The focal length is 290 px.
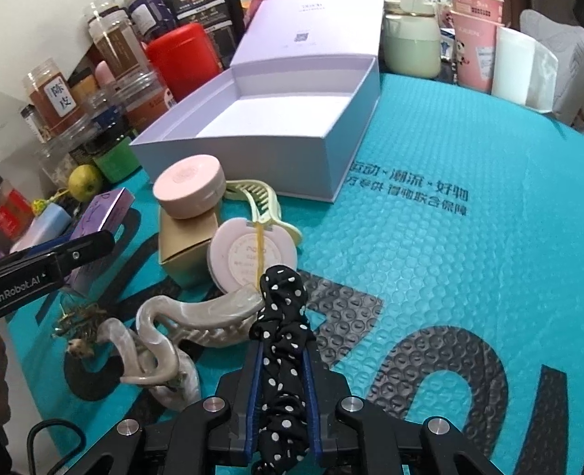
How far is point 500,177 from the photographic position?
206mm

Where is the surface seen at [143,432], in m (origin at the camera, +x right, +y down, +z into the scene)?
(-0.040, 0.051, 0.055)

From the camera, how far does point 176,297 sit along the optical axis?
0.193 metres

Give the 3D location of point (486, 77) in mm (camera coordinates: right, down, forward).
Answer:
(301, -261, 315)

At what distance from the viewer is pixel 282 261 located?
0.555 feet

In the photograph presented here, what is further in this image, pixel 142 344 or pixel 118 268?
pixel 118 268

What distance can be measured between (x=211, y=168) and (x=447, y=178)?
0.190 meters

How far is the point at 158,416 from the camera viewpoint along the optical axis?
0.443 feet

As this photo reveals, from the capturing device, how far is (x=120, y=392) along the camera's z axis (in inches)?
5.83

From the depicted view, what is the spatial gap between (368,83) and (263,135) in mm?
151

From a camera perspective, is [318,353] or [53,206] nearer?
[318,353]

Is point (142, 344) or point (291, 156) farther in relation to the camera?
point (291, 156)

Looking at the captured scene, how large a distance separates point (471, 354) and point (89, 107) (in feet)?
1.741

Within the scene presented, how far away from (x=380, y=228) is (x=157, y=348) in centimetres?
16.2

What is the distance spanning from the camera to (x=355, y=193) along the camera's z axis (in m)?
0.224

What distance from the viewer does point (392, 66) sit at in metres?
0.385

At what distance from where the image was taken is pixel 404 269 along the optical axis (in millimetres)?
172

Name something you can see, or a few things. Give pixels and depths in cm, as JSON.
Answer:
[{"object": "pale green comb clip", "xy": [261, 198], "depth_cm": 21.3}, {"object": "black polka-dot scrunchie", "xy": [282, 365], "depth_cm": 10.1}, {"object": "flat pink compact", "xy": [252, 254], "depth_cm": 16.4}]
